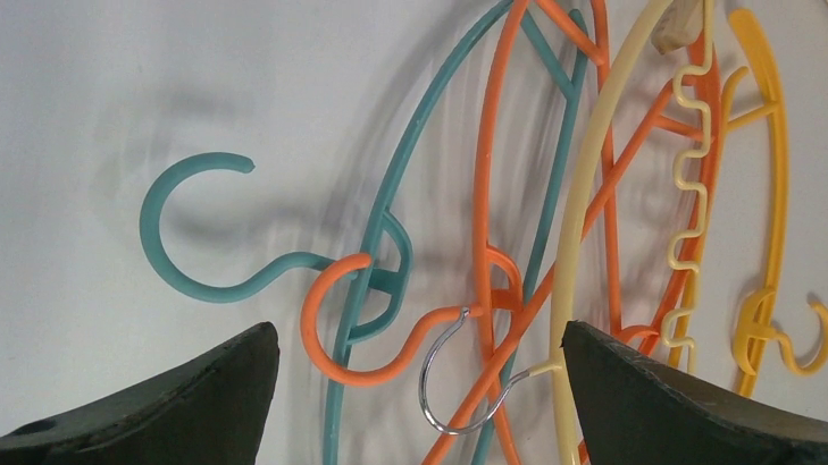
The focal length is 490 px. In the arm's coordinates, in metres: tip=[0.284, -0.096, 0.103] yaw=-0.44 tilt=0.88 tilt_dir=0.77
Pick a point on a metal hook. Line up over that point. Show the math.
Metal hook: at (428, 360)
Going straight down, the gripper lands at: (353, 302)
Gap right in the picture ~ 0.040 m
Gap up in the picture ~ -0.033 m
Picture right, in the arm's axes = (cos(yaw), sin(yaw)) = (cos(-0.44), sin(-0.44)) = (0.905, -0.426)
Picture up, in the arm's axes = (-sin(yaw), cos(yaw)) = (0.426, 0.905)
Move = gap right * picture right + gap up * picture up = 0.040 * (0.905, -0.426) + (-0.033) * (0.426, 0.905) = (0.022, -0.047) m
Goal = tip + move = (0.284, -0.096) + (0.022, -0.047) = (0.306, -0.143) m
Length of the move = sqrt(0.022**2 + (-0.047)**2) = 0.052 m
Lined up before the move (within 0.02 m)? 0.052 >= 0.02, so no
